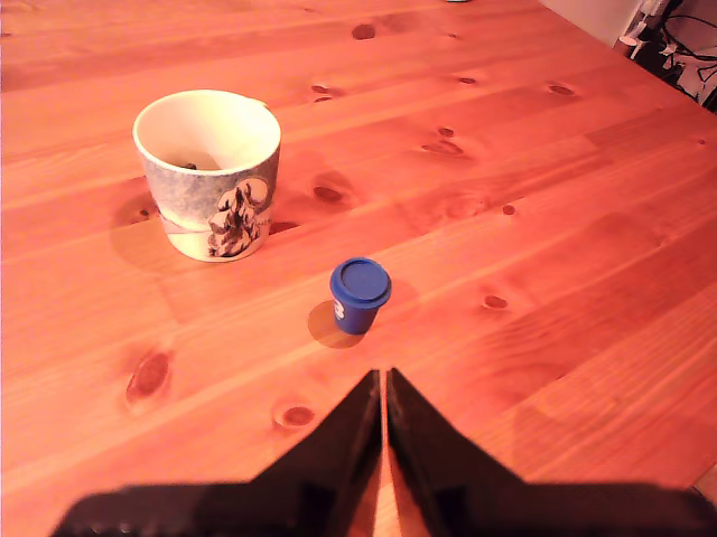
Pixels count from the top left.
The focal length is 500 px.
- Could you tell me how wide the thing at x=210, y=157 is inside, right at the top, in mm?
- About 77 millimetres.
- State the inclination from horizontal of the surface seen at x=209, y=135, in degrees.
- About 86°.
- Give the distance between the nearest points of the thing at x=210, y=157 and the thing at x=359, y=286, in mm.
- About 62 millimetres.
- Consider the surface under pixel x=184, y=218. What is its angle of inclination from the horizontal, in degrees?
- About 85°.
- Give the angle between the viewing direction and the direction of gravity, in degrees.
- About 41°.
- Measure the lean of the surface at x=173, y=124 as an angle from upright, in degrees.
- About 8°.
